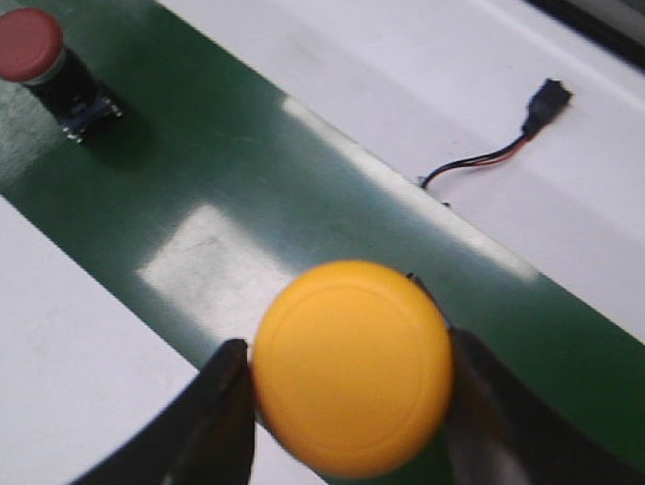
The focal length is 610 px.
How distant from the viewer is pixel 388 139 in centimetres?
40.5

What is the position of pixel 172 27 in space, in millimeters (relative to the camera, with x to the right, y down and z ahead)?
(-91, -130, 370)

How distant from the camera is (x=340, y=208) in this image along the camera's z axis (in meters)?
0.330

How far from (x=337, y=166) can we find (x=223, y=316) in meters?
0.102

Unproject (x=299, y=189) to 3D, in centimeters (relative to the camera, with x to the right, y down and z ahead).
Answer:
(-1.3, -2.9, 33.6)

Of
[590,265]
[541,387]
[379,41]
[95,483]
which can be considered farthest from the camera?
[379,41]

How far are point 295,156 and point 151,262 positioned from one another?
0.098 metres

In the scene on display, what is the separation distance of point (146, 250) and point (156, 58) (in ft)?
0.386

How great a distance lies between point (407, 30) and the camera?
0.428m

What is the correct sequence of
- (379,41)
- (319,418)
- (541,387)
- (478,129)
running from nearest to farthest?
(319,418) < (541,387) < (478,129) < (379,41)

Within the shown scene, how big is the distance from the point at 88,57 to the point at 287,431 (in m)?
0.336

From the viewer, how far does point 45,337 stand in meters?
0.407

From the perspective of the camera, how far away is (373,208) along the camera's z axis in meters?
0.327

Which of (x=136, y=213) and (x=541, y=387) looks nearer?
(x=541, y=387)

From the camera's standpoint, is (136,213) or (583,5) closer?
(136,213)

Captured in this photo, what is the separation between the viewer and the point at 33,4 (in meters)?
0.389

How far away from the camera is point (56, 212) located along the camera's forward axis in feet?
1.157

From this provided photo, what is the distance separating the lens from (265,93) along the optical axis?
35.2 centimetres

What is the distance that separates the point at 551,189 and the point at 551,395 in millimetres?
145

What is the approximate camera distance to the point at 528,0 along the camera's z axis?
426mm

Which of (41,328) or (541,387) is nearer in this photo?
(541,387)

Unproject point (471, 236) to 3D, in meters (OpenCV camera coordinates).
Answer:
(0.077, -0.003, 0.314)
